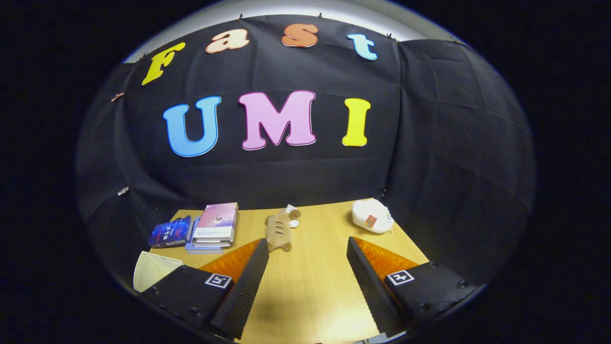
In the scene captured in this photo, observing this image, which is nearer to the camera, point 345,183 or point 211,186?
point 211,186

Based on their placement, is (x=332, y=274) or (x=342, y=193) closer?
(x=332, y=274)

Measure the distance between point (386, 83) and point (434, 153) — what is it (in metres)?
0.559

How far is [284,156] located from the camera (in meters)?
0.804

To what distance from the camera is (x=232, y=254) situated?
10.4cm

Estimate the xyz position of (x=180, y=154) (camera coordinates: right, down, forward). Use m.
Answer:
(-0.699, -0.121, 0.693)

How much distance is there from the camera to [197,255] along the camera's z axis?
450 millimetres

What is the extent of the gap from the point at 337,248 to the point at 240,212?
1.799ft

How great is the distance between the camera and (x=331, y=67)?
0.673 metres

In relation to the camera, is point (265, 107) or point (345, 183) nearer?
point (265, 107)

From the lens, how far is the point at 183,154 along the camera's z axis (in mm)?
697

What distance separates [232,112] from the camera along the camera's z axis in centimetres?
68.1

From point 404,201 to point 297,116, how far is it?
2.991 feet

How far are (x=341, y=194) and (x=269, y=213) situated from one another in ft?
1.479

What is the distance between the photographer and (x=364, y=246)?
116mm

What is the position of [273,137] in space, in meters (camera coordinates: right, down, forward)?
(-0.159, -0.198, 0.763)

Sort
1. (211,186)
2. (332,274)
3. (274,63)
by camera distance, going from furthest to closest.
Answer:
(211,186), (274,63), (332,274)

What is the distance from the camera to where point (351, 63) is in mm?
673

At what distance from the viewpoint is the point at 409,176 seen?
2.865ft

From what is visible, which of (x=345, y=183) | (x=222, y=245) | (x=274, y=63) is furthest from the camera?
(x=345, y=183)

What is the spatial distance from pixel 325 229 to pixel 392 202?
67.0 cm

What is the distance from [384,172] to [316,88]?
2.408 feet

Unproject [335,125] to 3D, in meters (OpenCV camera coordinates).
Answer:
(0.154, -0.281, 0.797)
